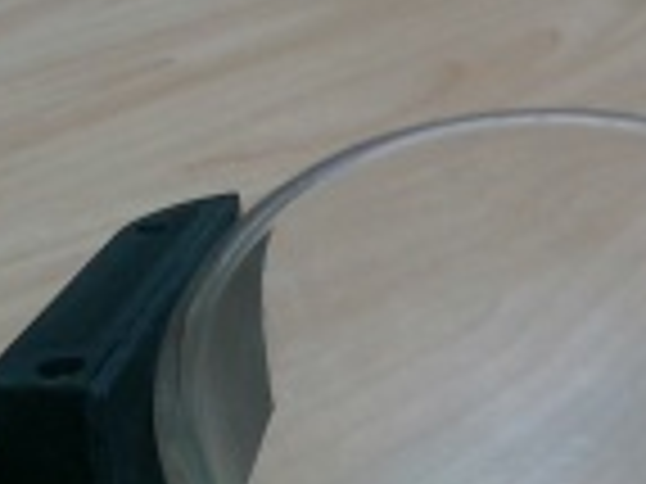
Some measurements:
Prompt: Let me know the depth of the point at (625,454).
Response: 11.9 cm.

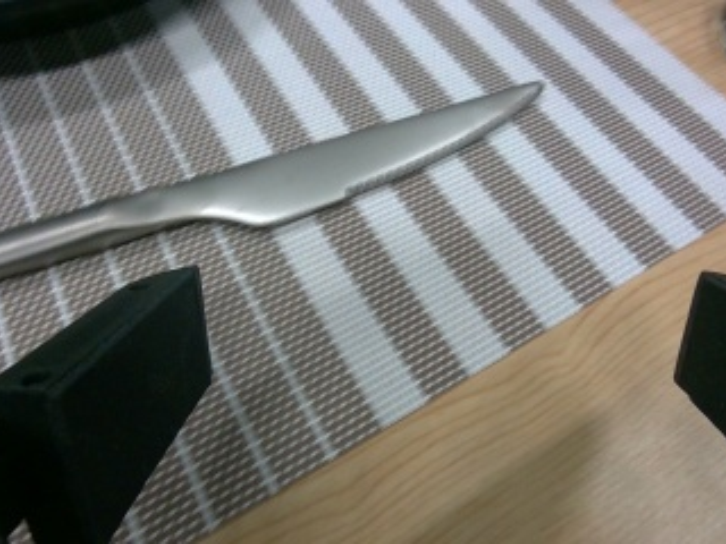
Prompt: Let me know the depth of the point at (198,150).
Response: 14.0 cm.

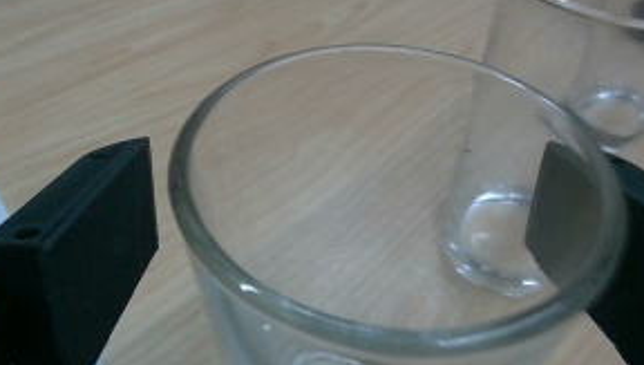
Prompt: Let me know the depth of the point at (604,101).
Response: 11.6 cm.

